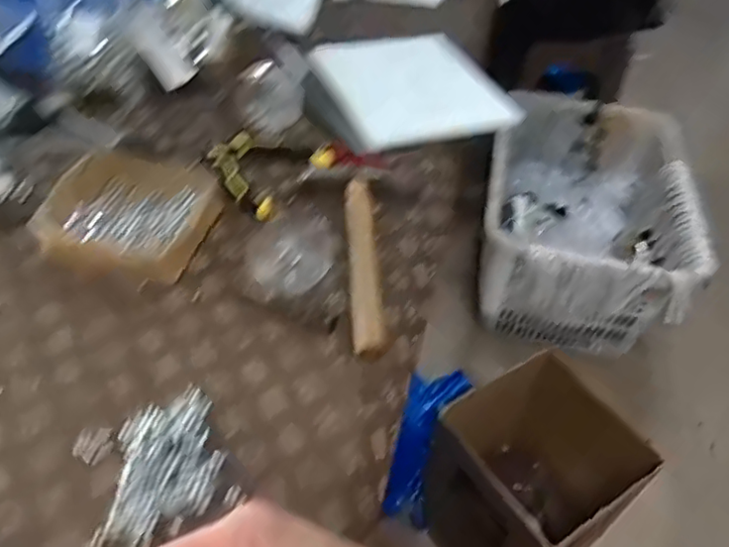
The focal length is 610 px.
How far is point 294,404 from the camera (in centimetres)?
47.8

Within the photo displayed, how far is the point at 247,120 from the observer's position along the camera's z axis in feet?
2.42

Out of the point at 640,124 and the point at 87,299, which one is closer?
the point at 87,299

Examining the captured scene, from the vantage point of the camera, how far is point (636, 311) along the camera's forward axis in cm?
128.4

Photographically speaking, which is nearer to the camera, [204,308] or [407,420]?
[204,308]

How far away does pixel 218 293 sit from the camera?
1.753ft

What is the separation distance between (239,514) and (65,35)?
62.5 centimetres

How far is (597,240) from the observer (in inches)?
61.88

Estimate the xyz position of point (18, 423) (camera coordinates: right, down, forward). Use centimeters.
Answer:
(-25.2, 10.9, 44.5)

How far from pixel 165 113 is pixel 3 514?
0.46m

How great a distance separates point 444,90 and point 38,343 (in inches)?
24.50

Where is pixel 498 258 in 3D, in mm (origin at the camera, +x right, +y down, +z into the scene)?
(293, -34, 1336)

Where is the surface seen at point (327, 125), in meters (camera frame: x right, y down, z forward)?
(-0.043, -0.172, 0.712)

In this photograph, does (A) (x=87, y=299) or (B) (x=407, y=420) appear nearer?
(A) (x=87, y=299)

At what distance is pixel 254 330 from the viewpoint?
51.2 cm

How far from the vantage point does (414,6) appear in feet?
3.37

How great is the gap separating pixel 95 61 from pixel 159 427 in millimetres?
455

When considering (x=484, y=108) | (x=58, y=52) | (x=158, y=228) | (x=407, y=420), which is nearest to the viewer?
(x=158, y=228)

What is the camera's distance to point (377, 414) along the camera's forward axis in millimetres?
482

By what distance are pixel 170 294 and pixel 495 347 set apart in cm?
103.4

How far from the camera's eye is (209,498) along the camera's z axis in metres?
0.42

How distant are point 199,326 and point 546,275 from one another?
3.024 feet

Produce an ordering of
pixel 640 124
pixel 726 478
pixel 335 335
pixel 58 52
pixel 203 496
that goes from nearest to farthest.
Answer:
pixel 203 496 → pixel 335 335 → pixel 58 52 → pixel 726 478 → pixel 640 124
